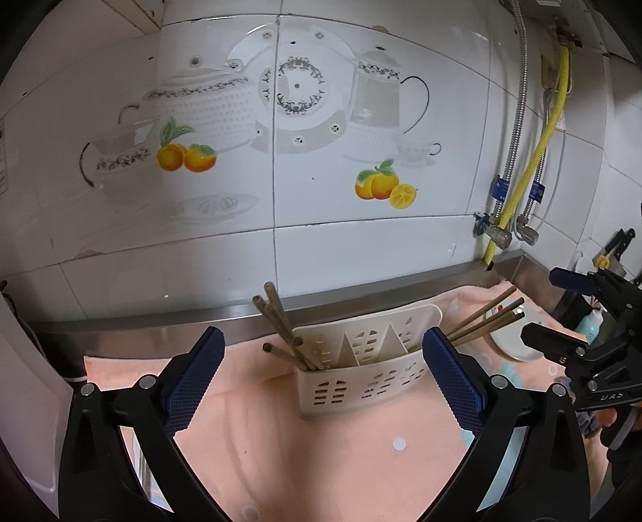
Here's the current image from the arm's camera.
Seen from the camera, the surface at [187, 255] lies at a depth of 27 centimetres.
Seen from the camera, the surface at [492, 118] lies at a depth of 29 centimetres.
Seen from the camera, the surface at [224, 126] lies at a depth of 21 centimetres.
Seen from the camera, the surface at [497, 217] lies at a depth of 36 centimetres.
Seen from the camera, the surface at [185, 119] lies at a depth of 19 centimetres.
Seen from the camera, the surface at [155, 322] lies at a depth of 28 centimetres.
